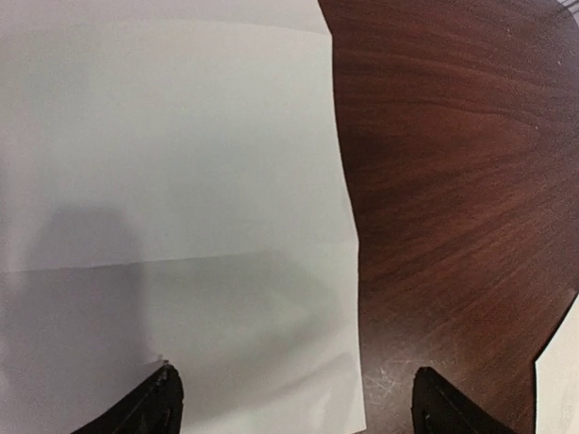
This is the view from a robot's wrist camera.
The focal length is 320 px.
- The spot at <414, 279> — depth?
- approximately 0.132 metres
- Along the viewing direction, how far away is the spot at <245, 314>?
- approximately 0.105 metres
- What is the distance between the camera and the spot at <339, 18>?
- approximately 0.136 metres
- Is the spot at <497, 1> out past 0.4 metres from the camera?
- no
